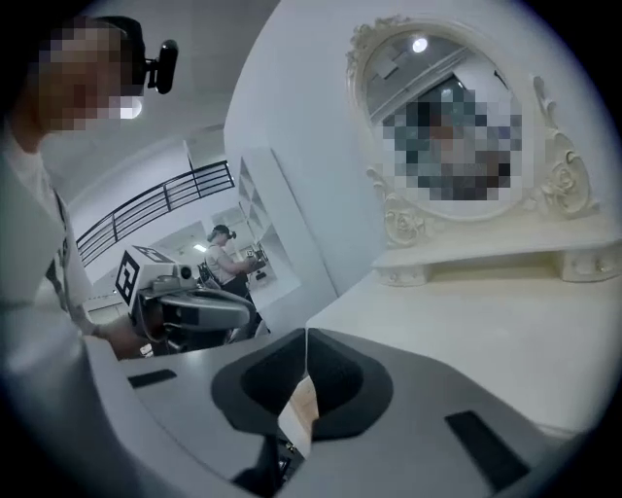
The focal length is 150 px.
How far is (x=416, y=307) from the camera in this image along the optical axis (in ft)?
1.05

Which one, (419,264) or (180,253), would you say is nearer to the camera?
(419,264)

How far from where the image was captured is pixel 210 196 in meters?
2.65

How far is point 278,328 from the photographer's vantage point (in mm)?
1003

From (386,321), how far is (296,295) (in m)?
0.79

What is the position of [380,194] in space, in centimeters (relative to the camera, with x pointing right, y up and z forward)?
(27.3, 23.2, 49.2)

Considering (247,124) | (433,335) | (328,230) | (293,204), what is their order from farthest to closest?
(247,124)
(293,204)
(328,230)
(433,335)

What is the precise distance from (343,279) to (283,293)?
46.3cm

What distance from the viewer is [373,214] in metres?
0.61

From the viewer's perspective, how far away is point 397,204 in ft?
1.50

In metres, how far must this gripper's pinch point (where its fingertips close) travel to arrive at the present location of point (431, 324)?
0.33

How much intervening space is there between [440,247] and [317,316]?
47.9cm

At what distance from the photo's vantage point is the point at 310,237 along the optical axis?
1.13m

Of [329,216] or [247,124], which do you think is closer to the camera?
[329,216]

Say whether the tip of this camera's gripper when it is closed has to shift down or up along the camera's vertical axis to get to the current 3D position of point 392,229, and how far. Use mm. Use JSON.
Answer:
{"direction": "up", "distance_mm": 156}

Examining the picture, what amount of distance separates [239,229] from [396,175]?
3.67m

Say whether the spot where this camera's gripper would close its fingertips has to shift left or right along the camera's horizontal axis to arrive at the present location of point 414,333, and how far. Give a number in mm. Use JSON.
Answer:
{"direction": "right", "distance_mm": 239}

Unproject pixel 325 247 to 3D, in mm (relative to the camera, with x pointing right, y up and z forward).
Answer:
(128, 61, 1070)

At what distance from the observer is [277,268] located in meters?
1.64

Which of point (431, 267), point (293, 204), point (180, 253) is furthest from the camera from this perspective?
point (180, 253)

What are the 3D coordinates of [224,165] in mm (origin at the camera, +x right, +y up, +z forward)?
(-1985, 2166, 2917)

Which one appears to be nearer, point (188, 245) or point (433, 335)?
point (433, 335)

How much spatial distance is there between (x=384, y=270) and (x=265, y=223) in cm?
97.7

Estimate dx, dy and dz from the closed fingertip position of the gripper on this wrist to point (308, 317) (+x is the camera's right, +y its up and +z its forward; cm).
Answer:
(1.4, -43.1, 99.3)

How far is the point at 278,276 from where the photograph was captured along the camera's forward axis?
5.408 ft

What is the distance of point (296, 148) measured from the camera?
0.83 m

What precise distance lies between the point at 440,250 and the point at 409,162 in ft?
1.00
